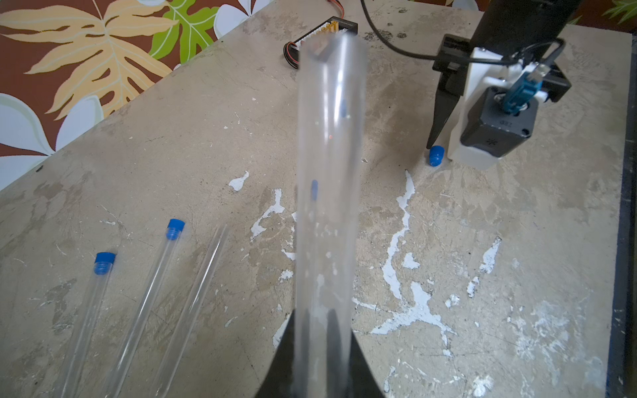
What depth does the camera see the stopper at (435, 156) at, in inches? Around 10.6 in
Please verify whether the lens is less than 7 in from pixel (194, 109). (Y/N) N
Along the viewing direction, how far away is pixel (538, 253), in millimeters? Around 215 mm
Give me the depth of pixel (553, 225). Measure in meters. Around 0.227 m
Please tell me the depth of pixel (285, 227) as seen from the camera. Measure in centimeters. Around 25.8 cm
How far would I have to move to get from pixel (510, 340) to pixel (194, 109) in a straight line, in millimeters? Around 497 mm
